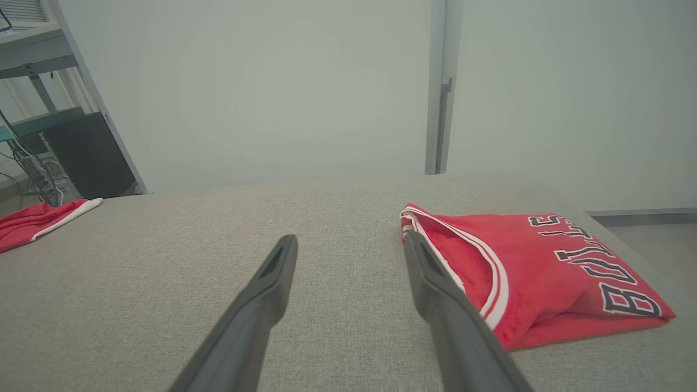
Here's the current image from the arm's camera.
The camera is separated from the jersey at (x=534, y=271) by 24 centimetres.
The camera is separated from the spot at pixel (x=179, y=298) by 28 centimetres.
The camera is separated from the spot at pixel (x=289, y=59) by 70 centimetres.
The camera is separated from the spot at pixel (x=240, y=204) by 46 centimetres.
The camera is separated from the spot at pixel (x=177, y=111) by 78 centimetres.
